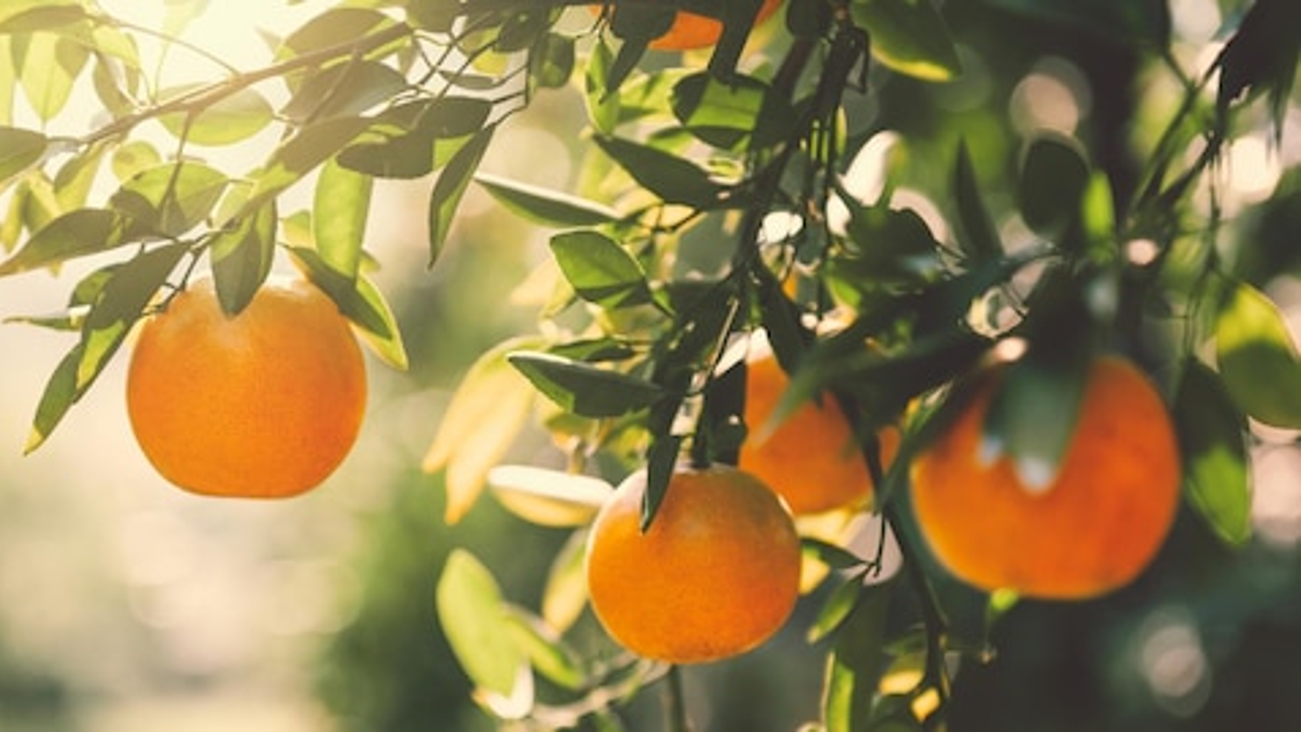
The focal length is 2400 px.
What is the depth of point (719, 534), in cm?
72.8
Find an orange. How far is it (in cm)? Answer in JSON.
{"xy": [1062, 512], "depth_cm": 60.6}
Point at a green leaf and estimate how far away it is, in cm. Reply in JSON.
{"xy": [1215, 453], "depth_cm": 69.6}
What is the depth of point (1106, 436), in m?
0.60
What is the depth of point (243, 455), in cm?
74.7
